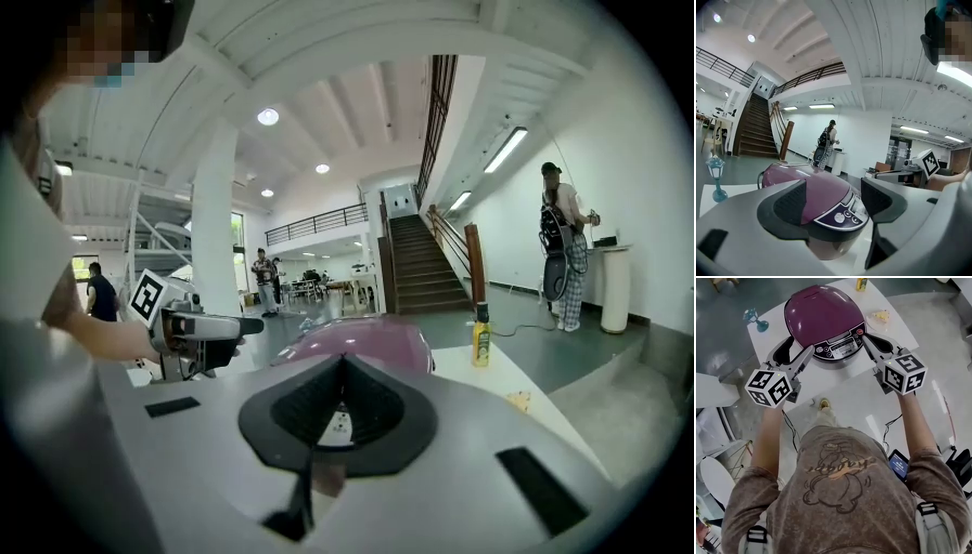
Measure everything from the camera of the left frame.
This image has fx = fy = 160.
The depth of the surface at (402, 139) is 5.63 m.
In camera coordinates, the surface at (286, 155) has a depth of 5.80 m.
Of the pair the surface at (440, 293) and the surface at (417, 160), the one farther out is the surface at (417, 160).
